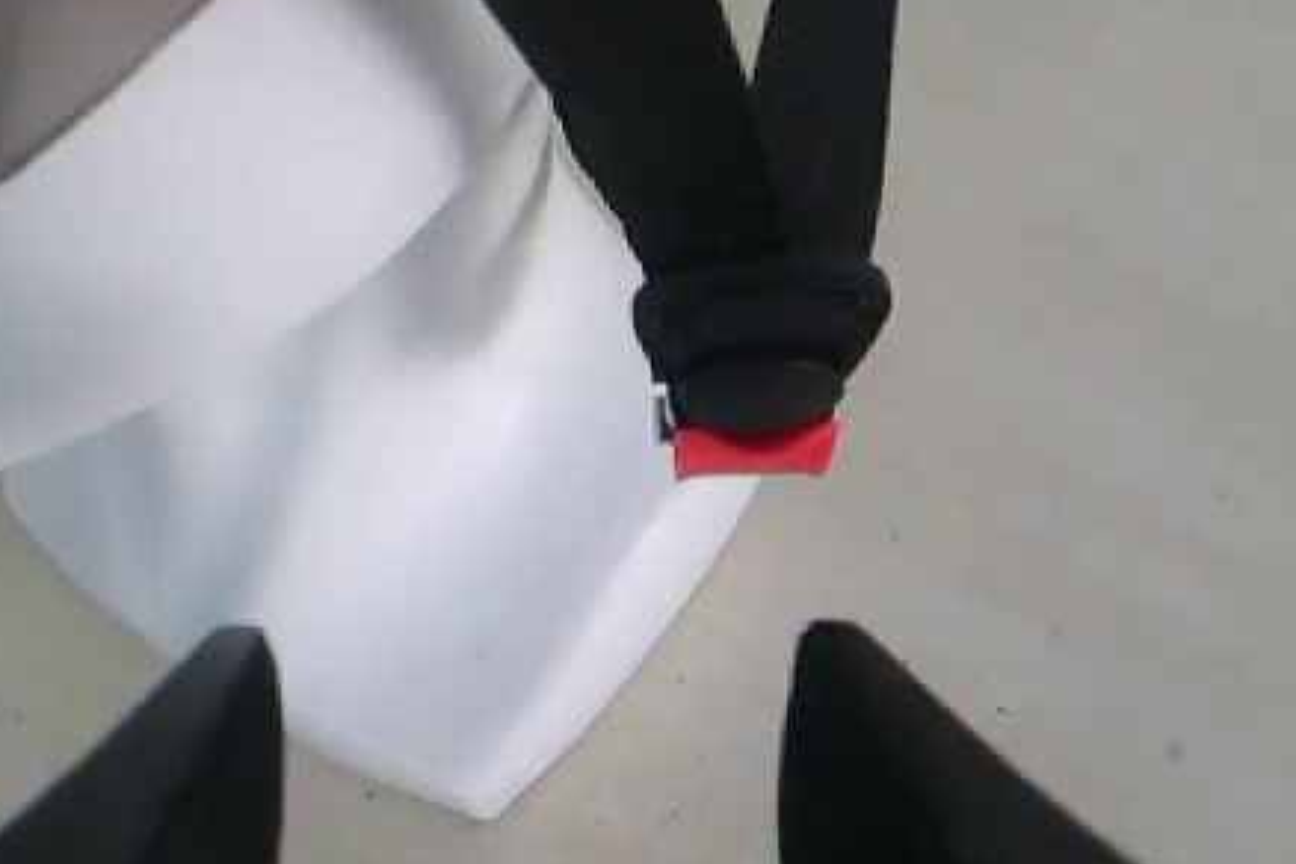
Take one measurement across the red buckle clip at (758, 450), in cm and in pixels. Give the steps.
Real span ≈ 2.3 cm
Opposite edges: (672, 457), (834, 444)
Span in pixels = sqrt((834 - 672)^2 + (457 - 444)^2) = 163 px
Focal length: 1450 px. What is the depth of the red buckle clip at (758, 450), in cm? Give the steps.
Distance = focal length * real span / span in pixels = 1450 * 2.3 / 163 = 20.5 cm
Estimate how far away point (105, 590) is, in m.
0.323
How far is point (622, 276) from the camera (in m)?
0.287
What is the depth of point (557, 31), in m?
0.145
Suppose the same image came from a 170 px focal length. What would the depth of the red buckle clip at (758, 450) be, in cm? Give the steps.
Distance = focal length * real span / span in pixels = 170 * 2.3 / 163 = 2.4 cm
